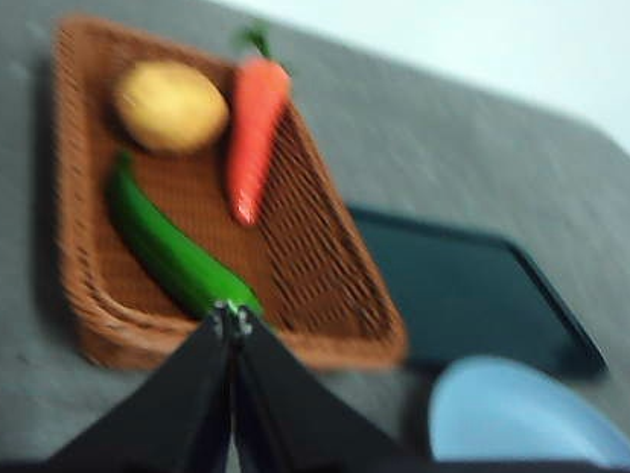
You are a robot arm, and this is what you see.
(1) Side offset from my fingertips to the green pepper?
Solution: Should be 0.034 meters to the left.
(2) How far are the tips of the gripper jaws from the tan potato?
Solution: 0.341 meters away.
(3) The brown wicker basket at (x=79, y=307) or the orange carrot: which one is nearer the fingertips?
Solution: the brown wicker basket
